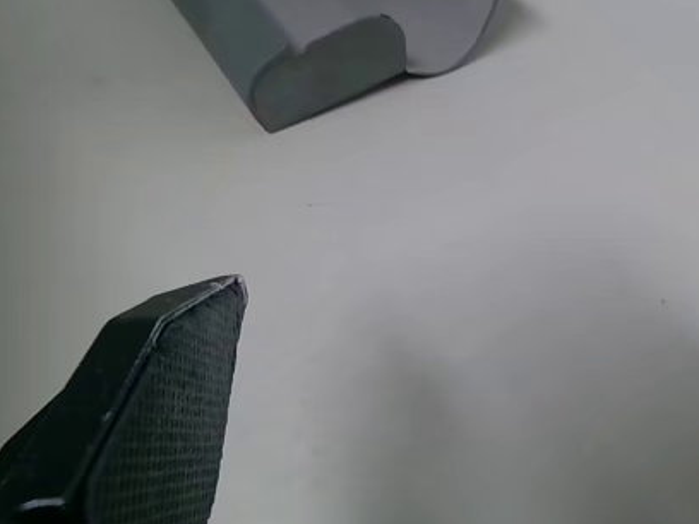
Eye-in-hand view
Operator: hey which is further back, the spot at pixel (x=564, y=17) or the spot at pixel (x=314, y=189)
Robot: the spot at pixel (x=564, y=17)
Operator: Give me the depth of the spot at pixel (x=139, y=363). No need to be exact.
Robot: ~70 millimetres
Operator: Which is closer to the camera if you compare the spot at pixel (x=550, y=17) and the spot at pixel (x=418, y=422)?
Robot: the spot at pixel (x=418, y=422)
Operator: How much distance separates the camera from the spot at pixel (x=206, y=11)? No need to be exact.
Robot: ~251 millimetres
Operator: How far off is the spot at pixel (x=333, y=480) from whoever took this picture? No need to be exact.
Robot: ~161 millimetres
